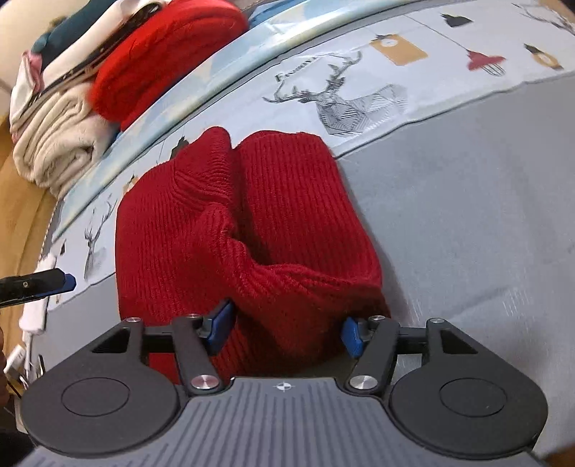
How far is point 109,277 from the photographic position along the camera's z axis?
0.425 meters

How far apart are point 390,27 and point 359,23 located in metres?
0.077

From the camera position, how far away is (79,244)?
598 millimetres

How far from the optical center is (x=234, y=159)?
0.223m

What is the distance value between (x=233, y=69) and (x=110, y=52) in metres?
0.530

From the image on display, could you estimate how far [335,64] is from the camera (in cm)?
35.9

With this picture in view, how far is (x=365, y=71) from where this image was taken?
1.045ft

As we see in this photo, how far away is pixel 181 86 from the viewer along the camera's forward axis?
0.642 m

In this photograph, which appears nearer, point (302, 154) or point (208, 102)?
point (302, 154)

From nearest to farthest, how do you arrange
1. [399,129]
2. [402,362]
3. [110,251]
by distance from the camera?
[402,362] → [399,129] → [110,251]

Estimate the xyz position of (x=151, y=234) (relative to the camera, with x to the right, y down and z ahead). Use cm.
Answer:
(-11.9, -0.6, 22.1)

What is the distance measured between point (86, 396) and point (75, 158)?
44.32 inches

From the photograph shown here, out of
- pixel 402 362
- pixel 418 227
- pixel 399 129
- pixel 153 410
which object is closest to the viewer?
pixel 153 410

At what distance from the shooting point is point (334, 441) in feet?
0.127

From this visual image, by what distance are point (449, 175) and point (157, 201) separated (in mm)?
265

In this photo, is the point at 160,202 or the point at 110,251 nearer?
the point at 160,202

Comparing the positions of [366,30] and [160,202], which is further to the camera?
[366,30]

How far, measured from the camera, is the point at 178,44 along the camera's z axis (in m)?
0.569

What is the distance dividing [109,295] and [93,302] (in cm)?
7.4

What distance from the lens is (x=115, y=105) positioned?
67.5 centimetres

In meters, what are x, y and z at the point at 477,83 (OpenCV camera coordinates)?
(0.235, -0.192, 0.223)

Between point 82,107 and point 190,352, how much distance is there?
1.042 m

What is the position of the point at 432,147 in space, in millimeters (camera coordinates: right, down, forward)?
(146, -93, 226)
